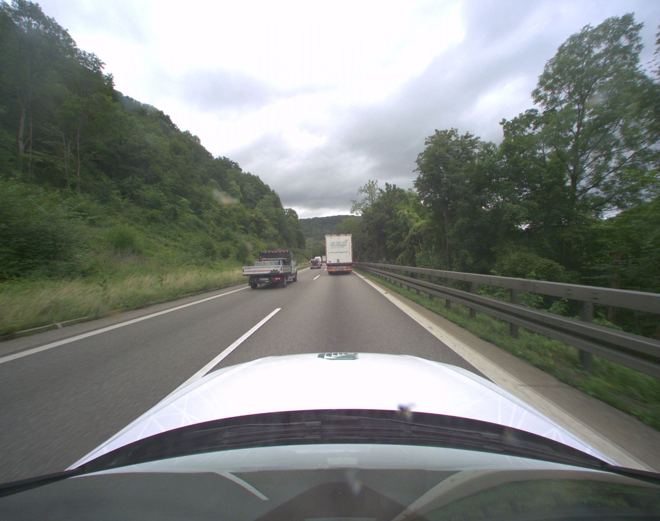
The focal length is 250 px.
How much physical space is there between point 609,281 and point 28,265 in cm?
2478

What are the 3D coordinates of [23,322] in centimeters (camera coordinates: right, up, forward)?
(-696, -139, 551)

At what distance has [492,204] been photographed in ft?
42.4

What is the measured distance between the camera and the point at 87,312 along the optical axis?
22.9 feet

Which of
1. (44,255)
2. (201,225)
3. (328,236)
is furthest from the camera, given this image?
(201,225)

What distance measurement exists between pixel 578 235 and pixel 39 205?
26746 mm

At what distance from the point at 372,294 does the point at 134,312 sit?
335 inches

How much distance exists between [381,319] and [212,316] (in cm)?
469

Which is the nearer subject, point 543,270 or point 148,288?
point 148,288

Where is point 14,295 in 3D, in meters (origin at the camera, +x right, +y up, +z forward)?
(-9.26, -1.03, 7.14)

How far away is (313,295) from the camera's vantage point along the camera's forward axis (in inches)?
432

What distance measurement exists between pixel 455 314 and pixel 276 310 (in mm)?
5148

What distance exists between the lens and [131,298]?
844 centimetres

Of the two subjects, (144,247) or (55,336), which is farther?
(144,247)

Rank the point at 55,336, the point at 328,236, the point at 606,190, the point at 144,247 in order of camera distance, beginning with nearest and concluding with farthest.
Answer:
1. the point at 55,336
2. the point at 606,190
3. the point at 328,236
4. the point at 144,247

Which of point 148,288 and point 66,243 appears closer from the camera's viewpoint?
point 148,288

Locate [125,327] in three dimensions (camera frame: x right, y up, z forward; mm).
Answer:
(-5203, -1677, 6143)

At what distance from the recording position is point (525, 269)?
1231 centimetres

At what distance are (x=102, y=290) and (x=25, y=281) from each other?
8.55ft

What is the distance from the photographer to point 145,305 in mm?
8762

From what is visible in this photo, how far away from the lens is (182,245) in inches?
1756

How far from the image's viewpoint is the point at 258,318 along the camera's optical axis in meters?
6.69

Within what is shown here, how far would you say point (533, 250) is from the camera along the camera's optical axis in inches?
518
